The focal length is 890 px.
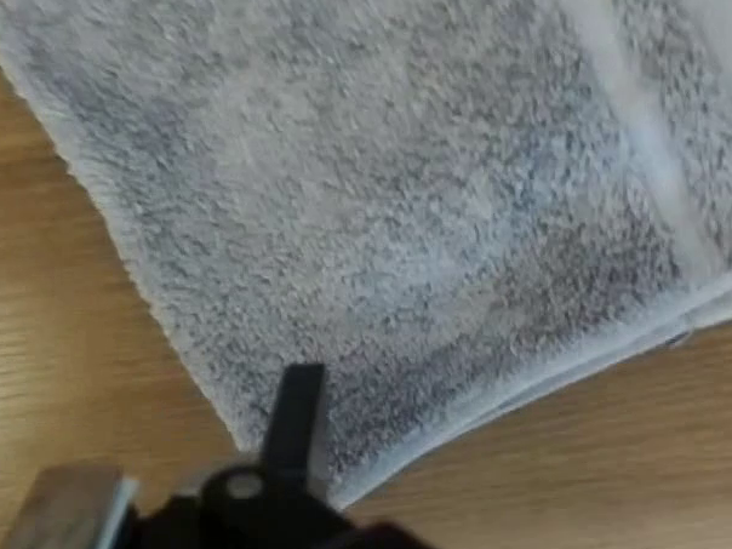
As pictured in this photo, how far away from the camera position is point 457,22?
9.27 inches

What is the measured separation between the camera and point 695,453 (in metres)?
0.259

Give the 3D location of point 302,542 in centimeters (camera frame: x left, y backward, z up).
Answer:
(0.7, -10.4, -3.1)

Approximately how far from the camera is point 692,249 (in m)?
0.241

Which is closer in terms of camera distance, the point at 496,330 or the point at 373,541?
the point at 373,541

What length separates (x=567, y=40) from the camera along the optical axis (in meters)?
0.233

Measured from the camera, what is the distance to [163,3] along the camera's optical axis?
0.244 m

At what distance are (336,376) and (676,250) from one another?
10.4 cm

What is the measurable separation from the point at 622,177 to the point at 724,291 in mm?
44

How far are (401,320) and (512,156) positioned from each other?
5.6cm

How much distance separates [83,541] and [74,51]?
0.179 m

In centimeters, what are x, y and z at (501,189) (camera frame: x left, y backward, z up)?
(-3.7, -24.4, 2.3)

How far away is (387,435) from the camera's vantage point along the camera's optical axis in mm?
265

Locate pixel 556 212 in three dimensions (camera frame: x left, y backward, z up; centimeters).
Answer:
(-5.3, -24.4, 1.7)

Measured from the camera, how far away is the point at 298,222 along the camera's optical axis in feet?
0.832

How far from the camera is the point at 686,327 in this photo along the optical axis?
0.814ft

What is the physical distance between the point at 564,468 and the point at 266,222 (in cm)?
11.5

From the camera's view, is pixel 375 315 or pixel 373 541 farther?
pixel 375 315

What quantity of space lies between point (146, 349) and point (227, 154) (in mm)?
65

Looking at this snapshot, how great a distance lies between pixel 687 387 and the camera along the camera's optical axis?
0.254 m

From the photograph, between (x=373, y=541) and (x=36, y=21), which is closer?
(x=373, y=541)
